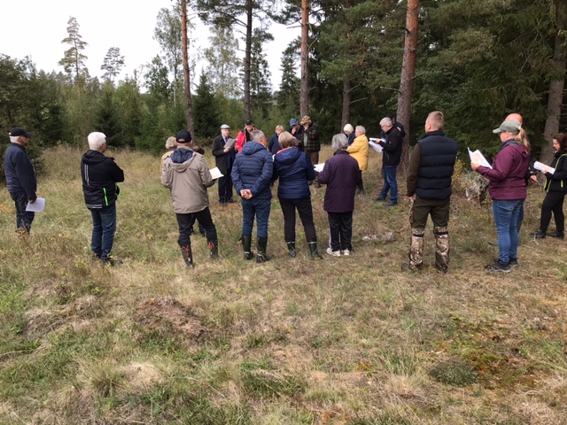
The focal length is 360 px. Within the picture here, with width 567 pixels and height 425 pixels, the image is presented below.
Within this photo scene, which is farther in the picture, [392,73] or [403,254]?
[392,73]

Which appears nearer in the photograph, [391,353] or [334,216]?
[391,353]

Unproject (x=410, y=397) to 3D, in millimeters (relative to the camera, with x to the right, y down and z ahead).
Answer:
(940, 1373, 2672)

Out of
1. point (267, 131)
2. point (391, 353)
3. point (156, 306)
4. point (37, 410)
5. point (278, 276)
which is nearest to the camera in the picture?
point (37, 410)

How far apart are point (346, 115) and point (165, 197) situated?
11503 mm

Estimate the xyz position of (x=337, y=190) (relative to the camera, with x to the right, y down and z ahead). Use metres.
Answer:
(0.83, -0.33, 5.51)

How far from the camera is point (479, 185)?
8.20m

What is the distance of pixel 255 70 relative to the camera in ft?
111

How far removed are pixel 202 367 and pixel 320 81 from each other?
19.5 m

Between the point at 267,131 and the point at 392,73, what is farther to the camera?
the point at 267,131

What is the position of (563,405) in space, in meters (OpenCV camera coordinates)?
(1.94, 1.33, 2.49)

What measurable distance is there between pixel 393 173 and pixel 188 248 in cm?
504

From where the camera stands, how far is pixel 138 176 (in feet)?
42.8

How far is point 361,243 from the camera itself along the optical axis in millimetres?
6324

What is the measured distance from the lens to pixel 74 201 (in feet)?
31.3

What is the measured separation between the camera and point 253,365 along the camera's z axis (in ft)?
10.2

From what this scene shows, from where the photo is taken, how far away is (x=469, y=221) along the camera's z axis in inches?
278

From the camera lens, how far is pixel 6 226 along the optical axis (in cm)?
740

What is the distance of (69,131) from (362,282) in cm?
2044

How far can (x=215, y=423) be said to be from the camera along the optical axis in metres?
2.54

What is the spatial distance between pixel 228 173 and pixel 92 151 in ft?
13.1

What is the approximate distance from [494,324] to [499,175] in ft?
6.43

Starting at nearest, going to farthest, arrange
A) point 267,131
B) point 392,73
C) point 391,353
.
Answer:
1. point 391,353
2. point 392,73
3. point 267,131
